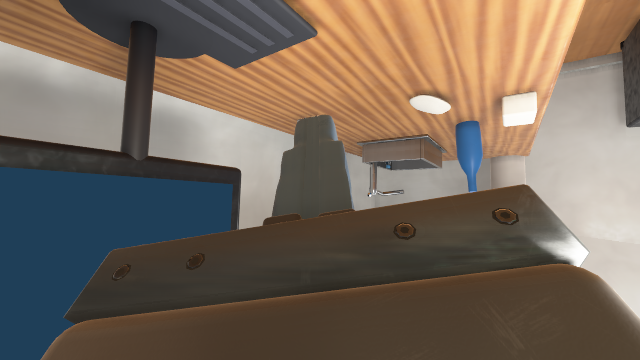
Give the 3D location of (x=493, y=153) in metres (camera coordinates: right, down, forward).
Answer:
(1.349, -0.206, 2.096)

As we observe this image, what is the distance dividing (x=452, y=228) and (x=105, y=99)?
1.558 metres

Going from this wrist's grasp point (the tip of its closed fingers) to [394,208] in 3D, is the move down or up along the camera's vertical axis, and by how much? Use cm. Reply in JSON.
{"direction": "down", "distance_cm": 3.3}

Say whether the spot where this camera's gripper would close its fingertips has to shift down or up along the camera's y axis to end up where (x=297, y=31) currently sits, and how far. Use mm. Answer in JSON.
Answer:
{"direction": "up", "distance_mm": 303}

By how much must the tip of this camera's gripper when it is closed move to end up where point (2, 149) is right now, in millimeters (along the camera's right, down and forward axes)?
(-478, -20, 257)

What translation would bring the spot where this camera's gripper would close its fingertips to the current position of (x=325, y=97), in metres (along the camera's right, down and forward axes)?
(0.023, -0.293, 0.895)

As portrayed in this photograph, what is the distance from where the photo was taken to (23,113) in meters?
1.000

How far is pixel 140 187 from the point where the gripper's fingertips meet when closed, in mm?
547

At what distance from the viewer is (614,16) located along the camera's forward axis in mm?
1887

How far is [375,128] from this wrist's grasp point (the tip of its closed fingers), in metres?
1.378

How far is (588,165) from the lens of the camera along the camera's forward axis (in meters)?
2.410

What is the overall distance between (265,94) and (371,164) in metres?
1.052

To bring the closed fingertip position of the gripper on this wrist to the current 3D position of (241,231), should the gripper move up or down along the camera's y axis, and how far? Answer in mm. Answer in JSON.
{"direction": "down", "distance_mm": 40}

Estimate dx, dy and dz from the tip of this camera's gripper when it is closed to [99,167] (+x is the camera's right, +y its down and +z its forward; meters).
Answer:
(-0.410, 0.003, 0.352)

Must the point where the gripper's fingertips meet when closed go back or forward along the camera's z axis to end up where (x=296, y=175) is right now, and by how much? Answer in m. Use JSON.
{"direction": "back", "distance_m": 0.045}

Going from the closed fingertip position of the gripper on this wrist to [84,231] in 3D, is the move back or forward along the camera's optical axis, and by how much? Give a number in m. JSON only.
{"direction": "forward", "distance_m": 0.329}

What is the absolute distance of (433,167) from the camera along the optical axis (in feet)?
6.620

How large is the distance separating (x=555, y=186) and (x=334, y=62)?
281.4cm

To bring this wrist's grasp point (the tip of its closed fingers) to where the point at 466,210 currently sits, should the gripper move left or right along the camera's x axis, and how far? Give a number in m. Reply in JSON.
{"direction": "right", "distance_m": 0.034}

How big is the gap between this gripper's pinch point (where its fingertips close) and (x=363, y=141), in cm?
167.2
